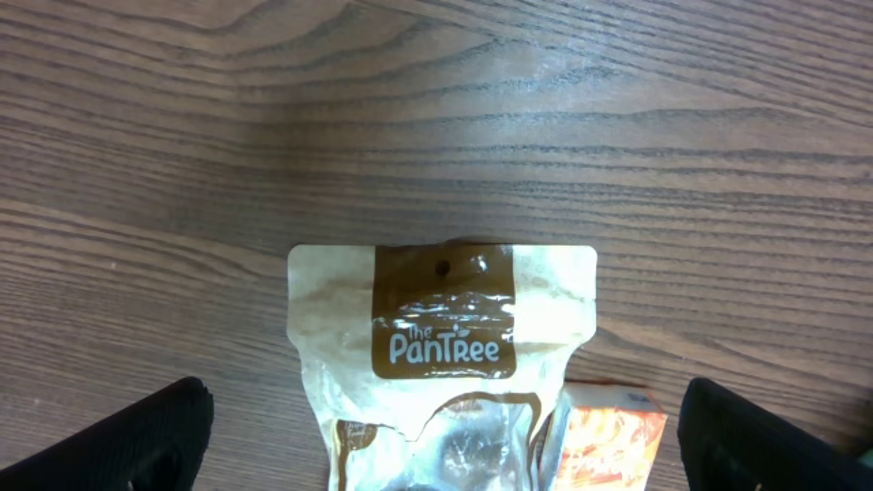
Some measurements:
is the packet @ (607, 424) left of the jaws no
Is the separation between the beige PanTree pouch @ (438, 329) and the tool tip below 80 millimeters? no
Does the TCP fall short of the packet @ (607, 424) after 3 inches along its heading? yes
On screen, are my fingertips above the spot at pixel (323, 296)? no
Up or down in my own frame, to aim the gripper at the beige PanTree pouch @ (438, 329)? down
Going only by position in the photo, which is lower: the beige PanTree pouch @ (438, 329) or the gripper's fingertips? the gripper's fingertips
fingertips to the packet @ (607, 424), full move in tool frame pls right 88 millimeters; down 111 millimeters; forward 94 millimeters
